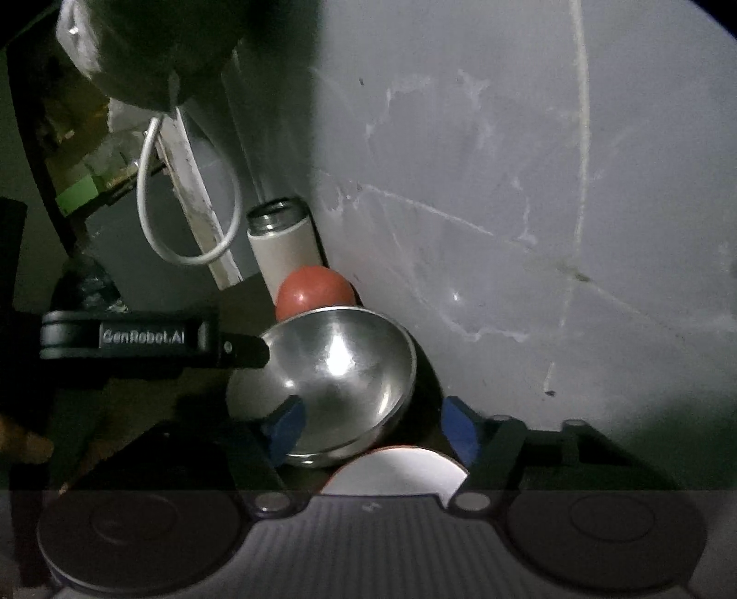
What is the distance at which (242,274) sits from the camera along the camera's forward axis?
68.3 centimetres

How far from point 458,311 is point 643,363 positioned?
100mm

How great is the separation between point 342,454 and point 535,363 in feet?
0.364

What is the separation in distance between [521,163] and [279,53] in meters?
0.230

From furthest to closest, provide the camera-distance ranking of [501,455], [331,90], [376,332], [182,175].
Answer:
1. [182,175]
2. [376,332]
3. [331,90]
4. [501,455]

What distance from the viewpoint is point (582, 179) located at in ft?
0.252

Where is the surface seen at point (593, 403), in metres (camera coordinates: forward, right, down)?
(0.106, 0.081, 0.033)

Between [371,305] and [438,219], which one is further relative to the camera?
[371,305]

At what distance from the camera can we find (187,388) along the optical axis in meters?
0.295

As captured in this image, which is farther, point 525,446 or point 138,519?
point 525,446

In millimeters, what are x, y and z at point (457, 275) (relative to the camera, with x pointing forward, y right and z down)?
(157, 38, -18)

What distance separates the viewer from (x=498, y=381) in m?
0.162

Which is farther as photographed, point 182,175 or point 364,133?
point 182,175

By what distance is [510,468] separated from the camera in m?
0.066

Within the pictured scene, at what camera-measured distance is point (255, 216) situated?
32.0 cm

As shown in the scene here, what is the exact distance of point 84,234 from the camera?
4.327ft

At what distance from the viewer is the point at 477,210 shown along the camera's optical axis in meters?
0.124

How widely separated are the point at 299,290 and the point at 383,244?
9.9 cm

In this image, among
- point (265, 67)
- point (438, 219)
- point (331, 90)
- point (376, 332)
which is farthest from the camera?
point (265, 67)

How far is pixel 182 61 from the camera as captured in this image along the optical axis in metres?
0.193

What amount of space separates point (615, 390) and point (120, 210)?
1.092m

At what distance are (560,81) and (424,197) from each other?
0.092m

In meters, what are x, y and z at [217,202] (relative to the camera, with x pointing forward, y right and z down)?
(0.583, -0.301, -0.214)
